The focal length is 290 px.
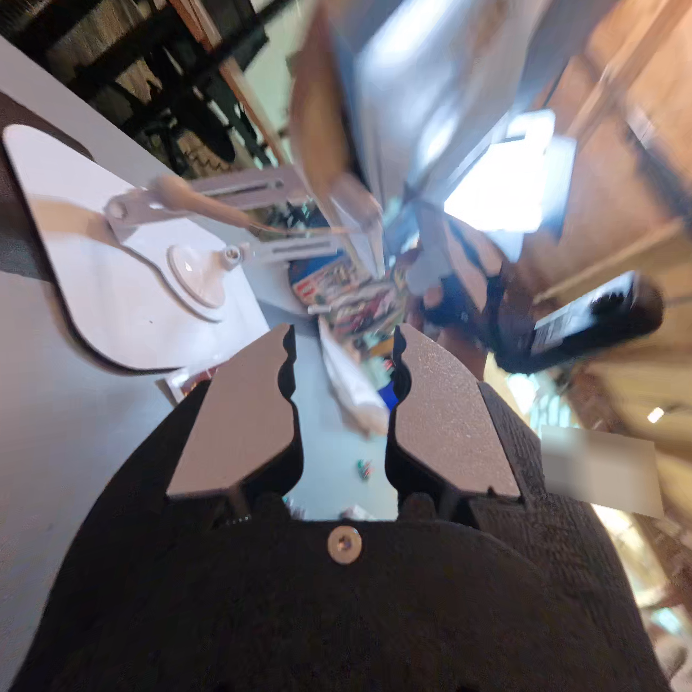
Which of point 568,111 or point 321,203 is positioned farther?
point 568,111

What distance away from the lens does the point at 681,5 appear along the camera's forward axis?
1800mm

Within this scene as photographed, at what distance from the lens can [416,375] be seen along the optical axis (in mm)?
95

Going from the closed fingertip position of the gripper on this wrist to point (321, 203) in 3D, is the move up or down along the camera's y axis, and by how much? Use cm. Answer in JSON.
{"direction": "up", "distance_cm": 5.9}

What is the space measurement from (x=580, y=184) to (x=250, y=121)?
3.386 m

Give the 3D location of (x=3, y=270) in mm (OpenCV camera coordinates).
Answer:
(-157, -34, 133)

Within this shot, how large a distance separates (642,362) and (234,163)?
17.102 ft

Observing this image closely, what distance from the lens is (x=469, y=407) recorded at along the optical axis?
3.28 inches

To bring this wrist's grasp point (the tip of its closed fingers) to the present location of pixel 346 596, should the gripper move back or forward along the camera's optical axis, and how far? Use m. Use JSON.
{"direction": "back", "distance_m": 0.100}

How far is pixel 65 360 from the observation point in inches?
5.47

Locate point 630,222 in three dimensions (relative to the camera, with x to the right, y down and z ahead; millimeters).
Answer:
(2759, -1202, 2818)

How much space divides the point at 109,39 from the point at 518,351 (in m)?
3.284

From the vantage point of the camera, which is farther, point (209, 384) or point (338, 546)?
point (209, 384)

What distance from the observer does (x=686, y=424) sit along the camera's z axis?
3483 mm

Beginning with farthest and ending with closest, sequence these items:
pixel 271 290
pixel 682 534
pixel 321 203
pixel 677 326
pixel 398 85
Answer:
pixel 682 534, pixel 677 326, pixel 271 290, pixel 321 203, pixel 398 85

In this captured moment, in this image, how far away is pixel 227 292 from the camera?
0.312 meters

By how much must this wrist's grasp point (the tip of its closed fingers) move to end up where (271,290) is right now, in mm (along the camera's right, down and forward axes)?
(-118, -79, 318)

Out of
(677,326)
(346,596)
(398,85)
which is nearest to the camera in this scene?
(346,596)

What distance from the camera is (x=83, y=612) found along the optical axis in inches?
1.77

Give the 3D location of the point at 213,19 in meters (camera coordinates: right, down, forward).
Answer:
(-0.741, -1.825, 1.623)

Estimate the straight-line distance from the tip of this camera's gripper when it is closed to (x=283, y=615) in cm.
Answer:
11.3

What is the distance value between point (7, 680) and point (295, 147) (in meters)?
0.186

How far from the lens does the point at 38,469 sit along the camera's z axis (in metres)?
0.112

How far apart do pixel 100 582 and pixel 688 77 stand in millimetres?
3610

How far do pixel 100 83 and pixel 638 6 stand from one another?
135.82 inches

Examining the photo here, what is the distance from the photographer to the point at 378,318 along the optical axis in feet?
2.281

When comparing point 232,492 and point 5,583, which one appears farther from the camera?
point 5,583
